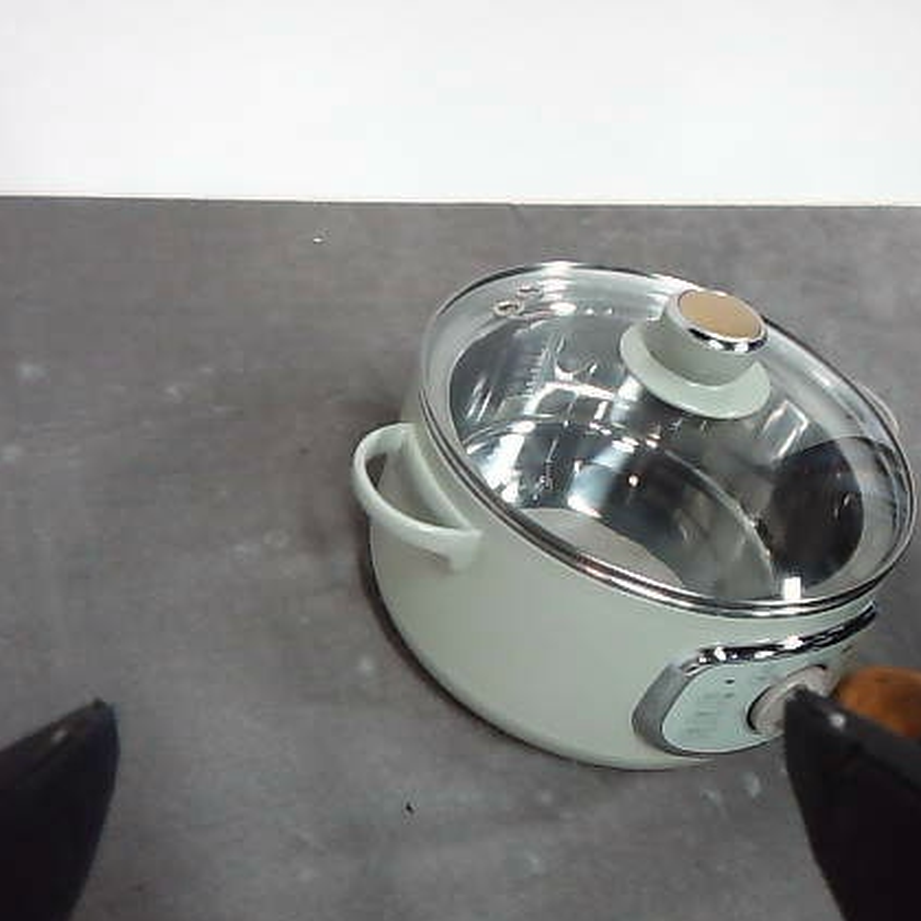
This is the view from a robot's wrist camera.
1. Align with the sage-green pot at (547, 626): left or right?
right
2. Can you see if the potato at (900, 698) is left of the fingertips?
no
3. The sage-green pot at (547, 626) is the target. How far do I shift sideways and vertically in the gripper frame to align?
right by 38 mm, down by 106 mm
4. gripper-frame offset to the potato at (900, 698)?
right by 223 mm, down by 183 mm, forward by 323 mm
